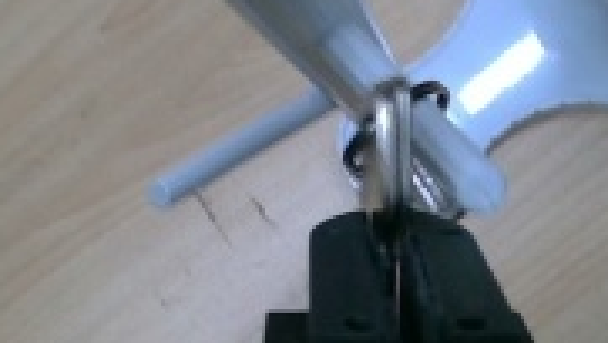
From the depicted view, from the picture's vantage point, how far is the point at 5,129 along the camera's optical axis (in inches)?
14.31

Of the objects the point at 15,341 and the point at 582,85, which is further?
the point at 15,341

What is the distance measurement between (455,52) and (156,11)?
0.142 m

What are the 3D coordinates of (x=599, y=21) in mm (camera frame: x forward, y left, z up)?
(295, -118, 59)

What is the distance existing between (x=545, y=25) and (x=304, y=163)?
0.382 feet

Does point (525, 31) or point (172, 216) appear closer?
point (525, 31)

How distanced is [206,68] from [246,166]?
5.0 centimetres

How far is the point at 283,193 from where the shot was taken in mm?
330

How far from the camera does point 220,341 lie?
1.080 feet

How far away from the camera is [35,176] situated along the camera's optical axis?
35.7 cm

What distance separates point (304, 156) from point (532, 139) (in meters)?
0.099

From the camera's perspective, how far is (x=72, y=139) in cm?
35.5

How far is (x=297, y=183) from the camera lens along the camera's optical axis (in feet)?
1.079

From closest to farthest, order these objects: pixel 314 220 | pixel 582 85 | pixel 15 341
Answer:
pixel 582 85, pixel 314 220, pixel 15 341

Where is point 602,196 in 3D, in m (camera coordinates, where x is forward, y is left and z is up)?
(0.300, -0.124, -0.011)

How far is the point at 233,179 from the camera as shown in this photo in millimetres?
335

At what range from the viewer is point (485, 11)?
1.005ft

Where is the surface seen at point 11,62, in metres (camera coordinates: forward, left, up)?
(0.367, 0.145, 0.053)

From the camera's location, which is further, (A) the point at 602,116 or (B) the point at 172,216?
(B) the point at 172,216

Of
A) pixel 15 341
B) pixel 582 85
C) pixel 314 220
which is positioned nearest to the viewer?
pixel 582 85

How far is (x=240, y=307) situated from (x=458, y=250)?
24.4cm

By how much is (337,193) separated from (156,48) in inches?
4.38

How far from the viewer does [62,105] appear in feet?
1.175
